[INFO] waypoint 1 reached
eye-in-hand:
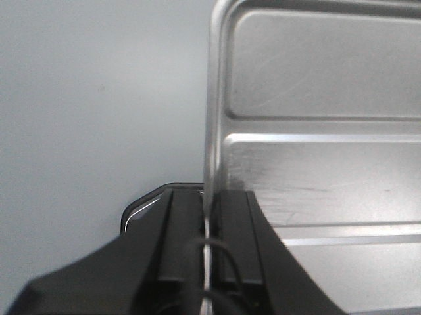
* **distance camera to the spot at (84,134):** 922 mm.
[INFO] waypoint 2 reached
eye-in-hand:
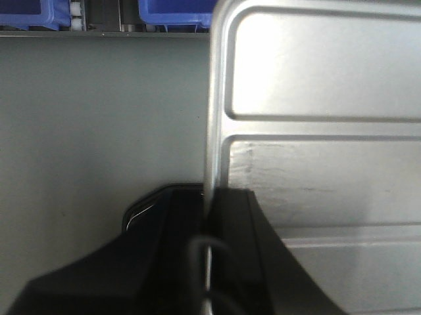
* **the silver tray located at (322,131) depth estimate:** 133 mm.
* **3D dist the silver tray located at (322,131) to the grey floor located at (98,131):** 873 mm.
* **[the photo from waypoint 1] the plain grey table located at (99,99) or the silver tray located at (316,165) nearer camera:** The silver tray.
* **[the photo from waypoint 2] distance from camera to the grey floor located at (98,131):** 932 mm.
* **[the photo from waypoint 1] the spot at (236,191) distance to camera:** 116 mm.
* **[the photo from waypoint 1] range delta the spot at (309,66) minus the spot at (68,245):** -791 mm.
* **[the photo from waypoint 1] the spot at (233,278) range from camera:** 77 mm.
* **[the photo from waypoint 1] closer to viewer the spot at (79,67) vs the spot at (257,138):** The spot at (257,138).
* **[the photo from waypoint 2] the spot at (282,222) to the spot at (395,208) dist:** 50 mm.
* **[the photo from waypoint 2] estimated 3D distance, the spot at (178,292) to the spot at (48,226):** 1019 mm.
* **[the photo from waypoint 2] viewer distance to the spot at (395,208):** 141 mm.
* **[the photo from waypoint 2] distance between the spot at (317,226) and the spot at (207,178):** 59 mm.
